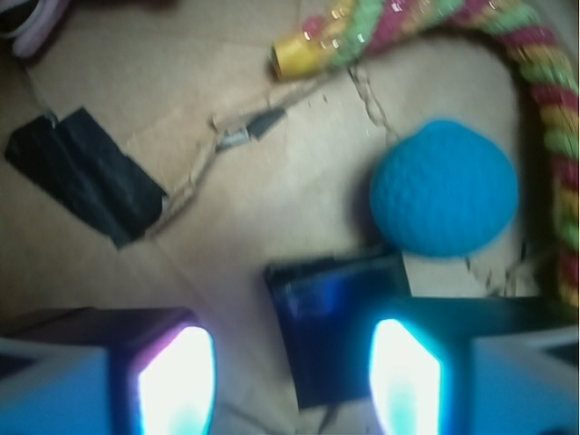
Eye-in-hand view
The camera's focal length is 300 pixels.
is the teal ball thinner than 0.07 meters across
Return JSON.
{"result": true}
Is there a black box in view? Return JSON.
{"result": true}
